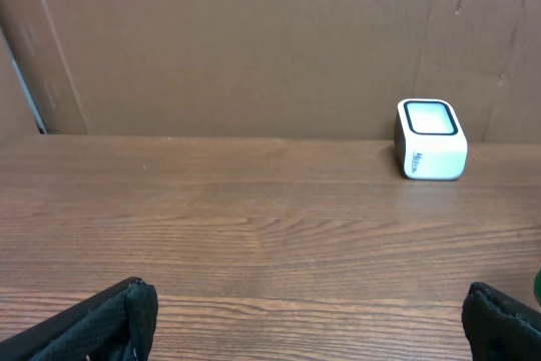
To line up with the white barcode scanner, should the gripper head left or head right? right
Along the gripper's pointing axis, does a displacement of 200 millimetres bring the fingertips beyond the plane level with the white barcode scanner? no
